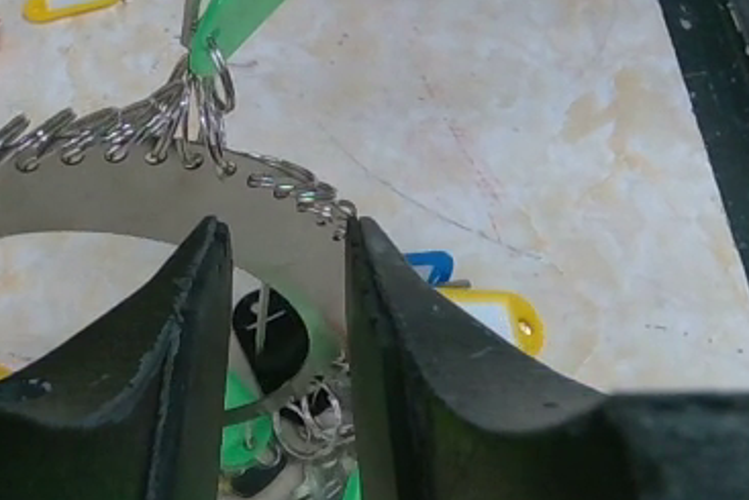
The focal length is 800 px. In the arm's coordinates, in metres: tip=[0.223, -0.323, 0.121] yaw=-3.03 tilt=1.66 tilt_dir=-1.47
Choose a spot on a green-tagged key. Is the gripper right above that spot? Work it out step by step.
Green-tagged key: at (241, 3)
Going straight down, the gripper lands at: (289, 238)
Gap right in the image ≈ -0.003 m
Gap up in the image ≈ 0.018 m
Image right, in the arm's axes = (cos(yaw), sin(yaw)) = (cos(-3.03), sin(-3.03)) = (-0.994, -0.111)
Image up, in the arm's axes = (-sin(yaw), cos(yaw)) = (0.111, -0.994)
Move = gap right × image right + gap up × image up = -0.003 × (-0.994, -0.111) + 0.018 × (0.111, -0.994) = (0.005, -0.018) m
Goal = tip + move = (0.223, -0.323) + (0.005, -0.018) = (0.228, -0.341) m
Length of the move = √(0.005² + (-0.018)²) = 0.019 m
Lined up (within 0.02 m)? 0.019 < 0.02, so yes
